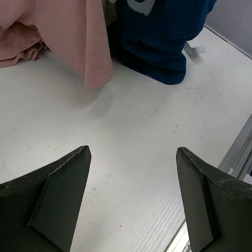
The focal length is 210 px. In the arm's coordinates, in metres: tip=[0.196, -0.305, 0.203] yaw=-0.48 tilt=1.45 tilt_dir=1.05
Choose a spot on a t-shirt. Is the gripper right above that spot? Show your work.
T-shirt: pixel (157, 36)
Where the gripper would land: (106, 203)
Offset right in the image: about 0.058 m
Offset up in the image: about 0.270 m
Image right, in the arm's axes = (cos(yaw), sin(yaw)) = (cos(-0.48), sin(-0.48)) = (0.887, -0.462)
Image up, in the arm's axes = (-sin(yaw), cos(yaw)) = (0.462, 0.887)
Move = offset right * image right + offset up * image up = 0.058 * (0.887, -0.462) + 0.270 * (0.462, 0.887) = (0.176, 0.213) m
Goal = tip + move = (0.196, -0.305) + (0.176, 0.213) = (0.372, -0.092) m
Distance to move = sqrt(0.176^2 + 0.213^2) = 0.276 m
Lined up (within 0.02 m)? 0.276 >= 0.02, so no
